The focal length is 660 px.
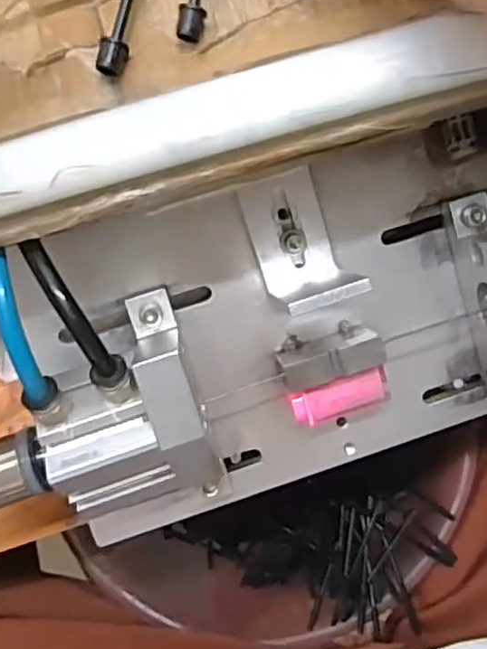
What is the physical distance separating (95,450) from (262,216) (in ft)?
0.438

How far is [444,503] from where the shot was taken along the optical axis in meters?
0.537

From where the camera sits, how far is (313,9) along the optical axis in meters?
0.250

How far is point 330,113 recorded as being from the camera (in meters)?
0.237

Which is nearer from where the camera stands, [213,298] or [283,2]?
[283,2]

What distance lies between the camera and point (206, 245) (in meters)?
0.326

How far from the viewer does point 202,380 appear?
33.5 centimetres

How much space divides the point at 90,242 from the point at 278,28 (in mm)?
138

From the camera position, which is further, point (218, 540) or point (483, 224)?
point (218, 540)

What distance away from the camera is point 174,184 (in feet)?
0.802

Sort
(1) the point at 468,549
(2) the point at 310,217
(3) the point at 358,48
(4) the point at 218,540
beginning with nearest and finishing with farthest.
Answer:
(3) the point at 358,48 < (2) the point at 310,217 < (1) the point at 468,549 < (4) the point at 218,540

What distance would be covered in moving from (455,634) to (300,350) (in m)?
0.299

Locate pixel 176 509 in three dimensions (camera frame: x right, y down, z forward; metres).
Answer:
(-0.033, 0.094, 0.344)

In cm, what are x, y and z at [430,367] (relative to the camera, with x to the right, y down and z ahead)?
(10.1, 2.3, 35.0)

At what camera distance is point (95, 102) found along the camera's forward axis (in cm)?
24.7

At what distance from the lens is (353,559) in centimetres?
52.8

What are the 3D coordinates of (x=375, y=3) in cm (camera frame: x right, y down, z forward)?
(5.2, -12.7, 24.9)

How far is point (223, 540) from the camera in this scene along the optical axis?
0.596 meters

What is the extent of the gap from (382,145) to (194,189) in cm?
12.4

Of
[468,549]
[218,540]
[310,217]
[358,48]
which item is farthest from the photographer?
[218,540]

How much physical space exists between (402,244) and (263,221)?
75 mm

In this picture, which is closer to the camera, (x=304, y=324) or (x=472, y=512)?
(x=304, y=324)

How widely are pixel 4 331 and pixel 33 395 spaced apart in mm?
28
